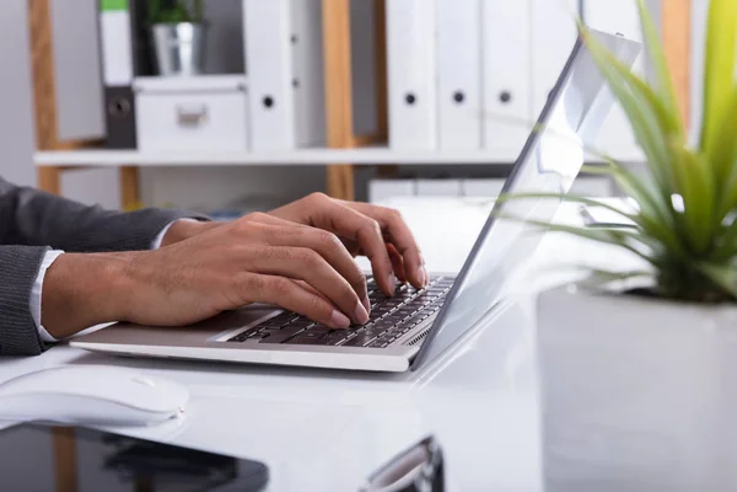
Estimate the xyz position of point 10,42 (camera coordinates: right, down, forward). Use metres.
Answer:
(-1.13, -0.64, 3.15)

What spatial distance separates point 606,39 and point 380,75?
1.92 metres

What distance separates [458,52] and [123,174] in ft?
3.84

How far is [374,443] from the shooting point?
21.2 inches

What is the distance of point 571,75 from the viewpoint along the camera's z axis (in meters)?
0.64

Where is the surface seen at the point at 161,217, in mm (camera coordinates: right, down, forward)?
(-225, -31, 1089)

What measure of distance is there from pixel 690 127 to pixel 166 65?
128 cm

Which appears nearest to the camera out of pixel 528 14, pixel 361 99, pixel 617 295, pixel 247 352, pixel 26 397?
pixel 617 295

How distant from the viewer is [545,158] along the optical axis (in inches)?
27.3

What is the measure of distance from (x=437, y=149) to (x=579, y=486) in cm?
190

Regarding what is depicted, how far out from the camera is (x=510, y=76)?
86.2 inches

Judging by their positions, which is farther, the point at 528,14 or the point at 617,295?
the point at 528,14

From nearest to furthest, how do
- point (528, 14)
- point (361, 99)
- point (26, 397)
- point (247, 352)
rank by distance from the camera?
point (26, 397)
point (247, 352)
point (528, 14)
point (361, 99)

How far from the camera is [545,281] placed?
40.0 inches

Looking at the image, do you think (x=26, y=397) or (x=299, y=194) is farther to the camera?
(x=299, y=194)

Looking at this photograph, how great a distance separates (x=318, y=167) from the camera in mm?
2840

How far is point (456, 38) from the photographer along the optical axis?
2209 millimetres

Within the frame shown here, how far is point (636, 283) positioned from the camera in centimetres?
42

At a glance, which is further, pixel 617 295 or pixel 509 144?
pixel 509 144

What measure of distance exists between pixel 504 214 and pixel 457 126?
6.05 ft

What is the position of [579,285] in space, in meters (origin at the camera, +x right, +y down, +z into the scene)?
(0.09, 0.02, 0.42)

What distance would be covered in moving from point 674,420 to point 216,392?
342mm

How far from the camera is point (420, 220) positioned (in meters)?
1.46
